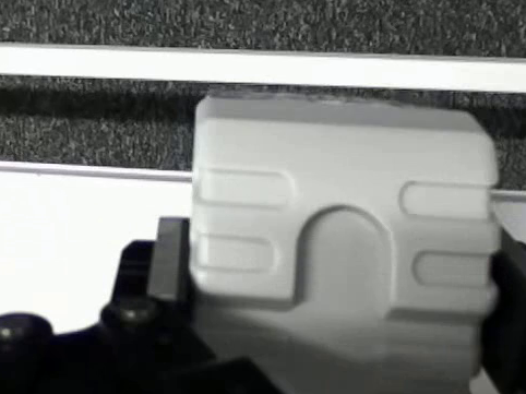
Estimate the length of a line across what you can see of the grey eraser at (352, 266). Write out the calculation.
Actual span ≈ 6.0 cm
Edges: (191, 257), (488, 274)
Span in pixels = √((488 − 191)² + (274 − 257)²) = 297 px
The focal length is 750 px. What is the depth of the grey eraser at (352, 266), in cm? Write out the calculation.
Distance from the camera = focal length × actual span / span in pixels = 750 × 6.0 / 297 = 15.2 cm
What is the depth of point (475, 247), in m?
0.150
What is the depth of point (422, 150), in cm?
15.3
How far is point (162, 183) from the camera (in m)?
0.239
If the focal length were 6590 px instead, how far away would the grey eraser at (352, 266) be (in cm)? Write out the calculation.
Distance from the camera = focal length × actual span / span in pixels = 6590 × 6.0 / 297 = 133.1 cm
